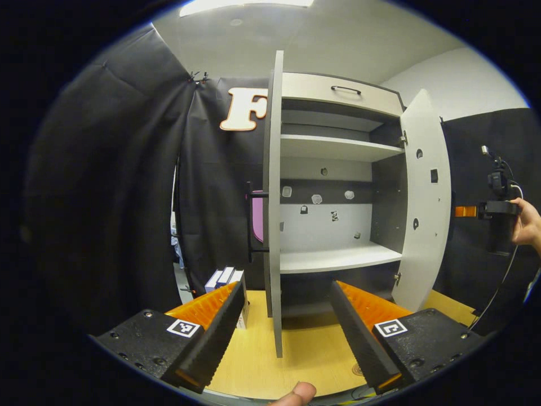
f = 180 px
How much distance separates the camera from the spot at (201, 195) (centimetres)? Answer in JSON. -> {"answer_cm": 80.8}
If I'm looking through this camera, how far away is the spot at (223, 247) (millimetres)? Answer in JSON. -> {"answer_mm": 838}
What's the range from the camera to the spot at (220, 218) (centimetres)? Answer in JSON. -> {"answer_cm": 83.0}
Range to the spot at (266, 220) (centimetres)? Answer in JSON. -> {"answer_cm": 47.2}
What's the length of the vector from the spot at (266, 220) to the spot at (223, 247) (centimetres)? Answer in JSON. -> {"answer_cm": 47.0}
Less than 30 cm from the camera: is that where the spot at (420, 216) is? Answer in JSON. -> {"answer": false}
